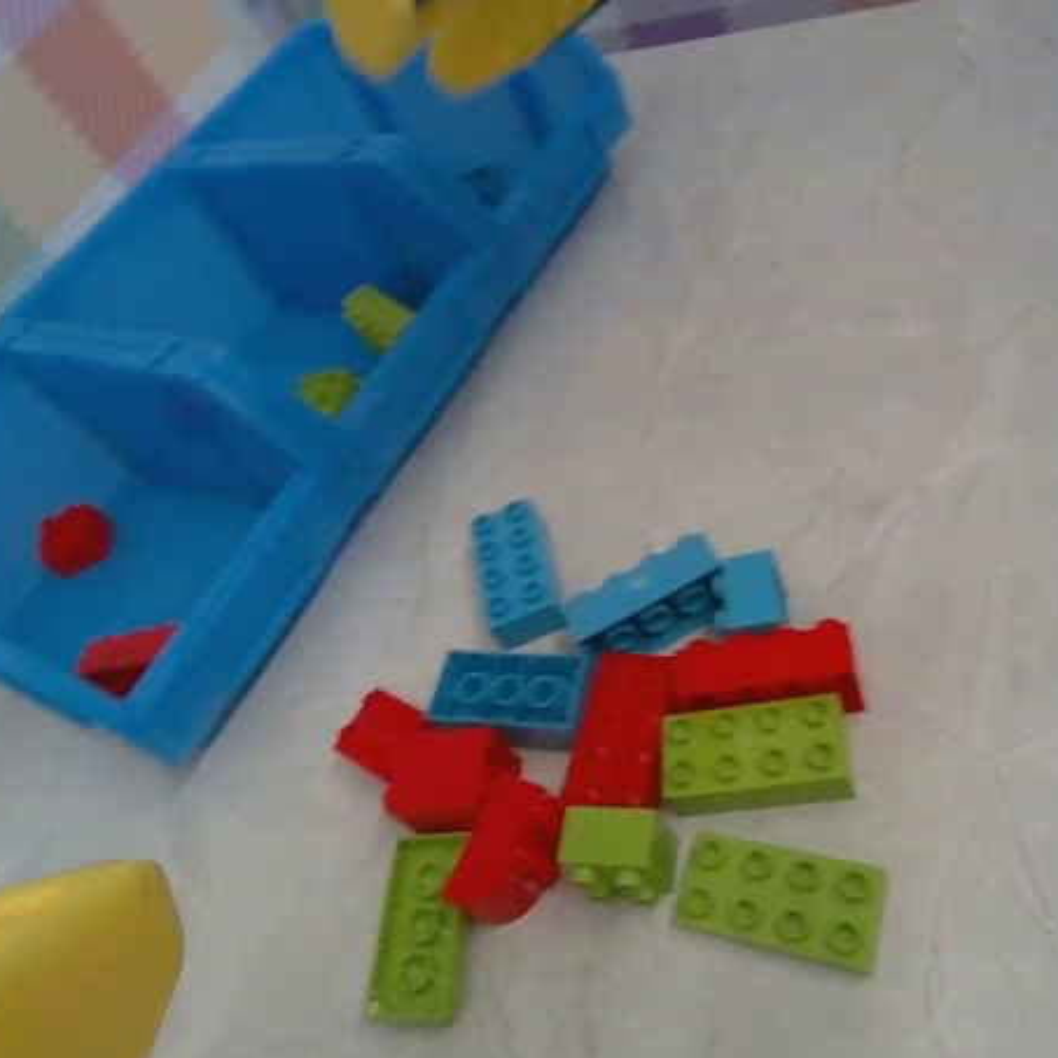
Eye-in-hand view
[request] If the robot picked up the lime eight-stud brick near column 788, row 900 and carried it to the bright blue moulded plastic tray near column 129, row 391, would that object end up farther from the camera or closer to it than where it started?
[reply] farther
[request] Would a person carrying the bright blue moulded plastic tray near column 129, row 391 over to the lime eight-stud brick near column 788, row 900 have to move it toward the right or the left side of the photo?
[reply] right
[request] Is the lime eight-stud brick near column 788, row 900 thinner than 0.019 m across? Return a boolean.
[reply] false
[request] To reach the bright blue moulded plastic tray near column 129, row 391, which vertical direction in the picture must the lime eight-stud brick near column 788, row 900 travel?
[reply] up
